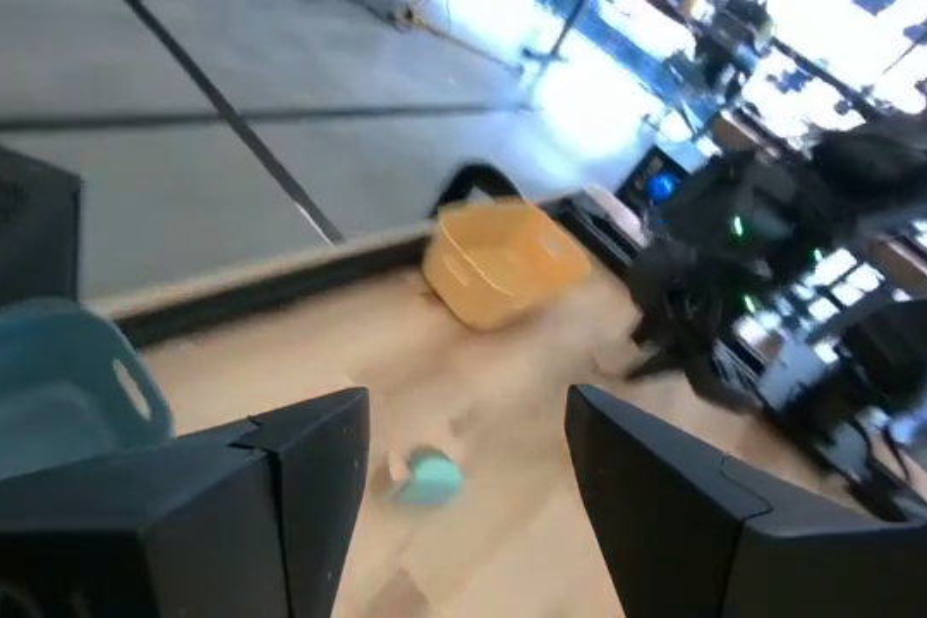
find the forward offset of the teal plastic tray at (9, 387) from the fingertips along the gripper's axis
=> 156 mm
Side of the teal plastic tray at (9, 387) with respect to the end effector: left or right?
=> left
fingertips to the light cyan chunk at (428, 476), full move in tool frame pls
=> left by 3 mm, down by 153 mm, forward by 188 mm
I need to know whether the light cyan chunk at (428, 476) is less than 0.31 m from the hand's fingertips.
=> yes
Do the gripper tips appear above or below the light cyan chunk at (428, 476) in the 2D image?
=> above
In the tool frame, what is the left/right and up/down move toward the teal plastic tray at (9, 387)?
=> left by 219 mm, down by 76 mm
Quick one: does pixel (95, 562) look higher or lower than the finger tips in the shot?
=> lower
